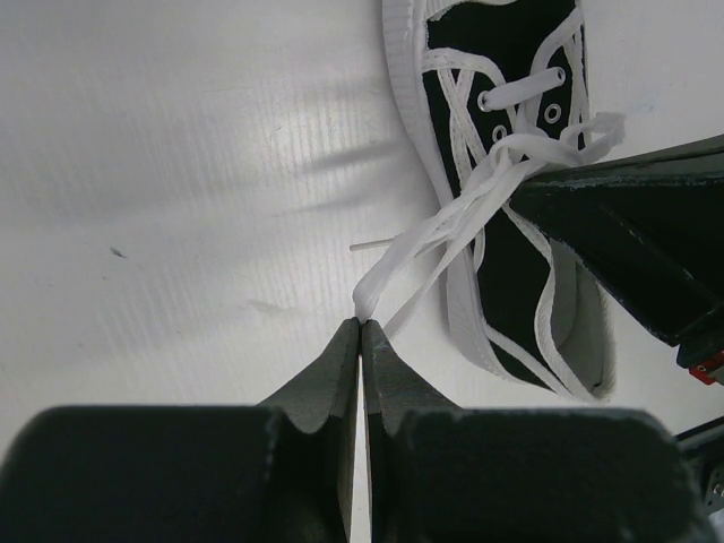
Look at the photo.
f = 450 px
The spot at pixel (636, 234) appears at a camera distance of 15.5 cm.
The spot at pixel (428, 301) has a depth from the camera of 27.0 cm.
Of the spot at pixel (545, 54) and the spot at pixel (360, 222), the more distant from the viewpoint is the spot at pixel (360, 222).
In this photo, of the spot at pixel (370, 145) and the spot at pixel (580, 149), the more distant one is the spot at pixel (370, 145).
